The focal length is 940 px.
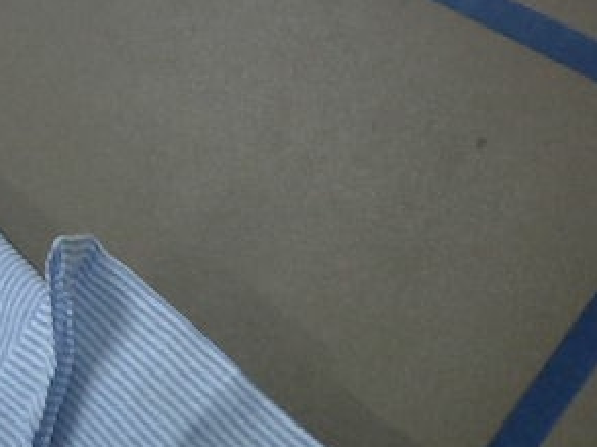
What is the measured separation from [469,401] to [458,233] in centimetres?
4.4

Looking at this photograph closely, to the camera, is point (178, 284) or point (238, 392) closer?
point (238, 392)

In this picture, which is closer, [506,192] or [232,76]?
[506,192]

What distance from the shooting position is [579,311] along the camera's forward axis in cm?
23.0

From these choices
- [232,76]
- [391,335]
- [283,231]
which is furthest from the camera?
[232,76]

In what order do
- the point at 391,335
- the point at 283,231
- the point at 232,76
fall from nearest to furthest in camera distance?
the point at 391,335
the point at 283,231
the point at 232,76

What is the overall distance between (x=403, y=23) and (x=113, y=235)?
0.10 meters

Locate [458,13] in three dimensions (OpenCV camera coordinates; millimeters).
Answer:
(45, -59, 270)

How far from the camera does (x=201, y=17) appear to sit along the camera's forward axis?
0.984 feet

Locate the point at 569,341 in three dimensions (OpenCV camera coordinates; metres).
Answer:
(0.066, 0.029, 0.228)

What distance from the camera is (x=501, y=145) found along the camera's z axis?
0.827ft

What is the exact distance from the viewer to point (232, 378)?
9.70 inches

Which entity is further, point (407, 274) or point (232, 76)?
point (232, 76)

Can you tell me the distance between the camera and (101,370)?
253 millimetres

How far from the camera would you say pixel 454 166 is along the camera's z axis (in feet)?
0.83

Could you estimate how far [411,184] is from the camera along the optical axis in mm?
257

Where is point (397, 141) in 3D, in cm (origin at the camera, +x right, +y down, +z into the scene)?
(2.7, -2.2, 26.2)

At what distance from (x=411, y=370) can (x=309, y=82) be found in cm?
9.2

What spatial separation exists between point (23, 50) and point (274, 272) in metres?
0.12

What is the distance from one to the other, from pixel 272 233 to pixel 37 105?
9.8 cm

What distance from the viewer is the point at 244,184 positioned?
0.899 ft

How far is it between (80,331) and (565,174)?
136 mm

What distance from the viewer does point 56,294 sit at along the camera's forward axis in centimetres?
26.6
